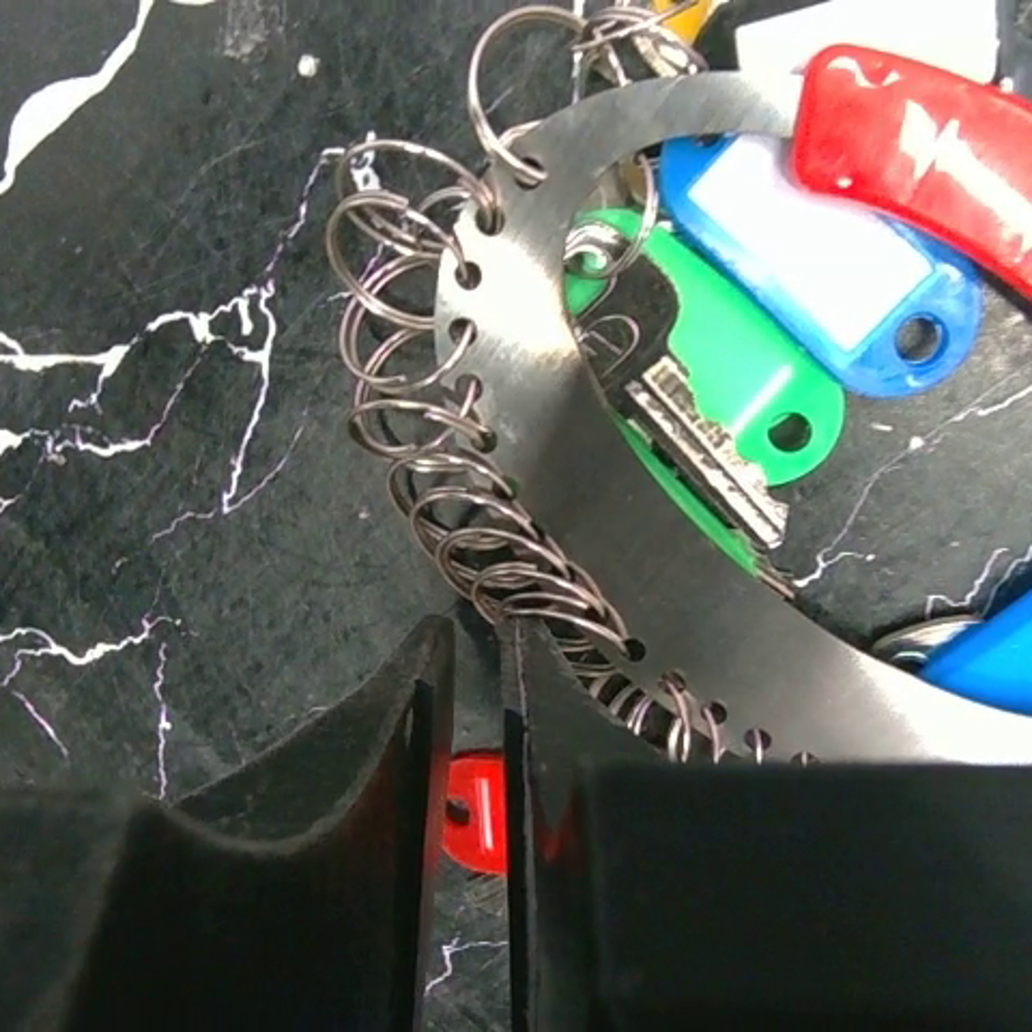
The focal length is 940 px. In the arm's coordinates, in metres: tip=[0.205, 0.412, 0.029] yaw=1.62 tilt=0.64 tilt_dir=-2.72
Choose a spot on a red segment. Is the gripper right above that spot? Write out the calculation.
Red segment: pixel (921, 145)
Spot straight below the gripper: (482, 623)
Gap right in the picture ≈ 0.059 m
Gap up in the picture ≈ 0.071 m
Picture right, in the arm's axes = (cos(yaw), sin(yaw)) = (cos(1.62), sin(1.62)) = (-0.049, 0.999)
Picture up, in the arm's axes = (-sin(yaw), cos(yaw)) = (-0.999, -0.049)
Move = gap right × picture right + gap up × picture up = 0.059 × (-0.049, 0.999) + 0.071 × (-0.999, -0.049) = (-0.074, 0.055) m
Goal = tip + move = (0.205, 0.412) + (-0.074, 0.055) = (0.131, 0.467) m
Length of the move = √((-0.074)² + 0.055²) = 0.092 m
Lined up (within 0.02 m)? 0.092 ≥ 0.02, so no
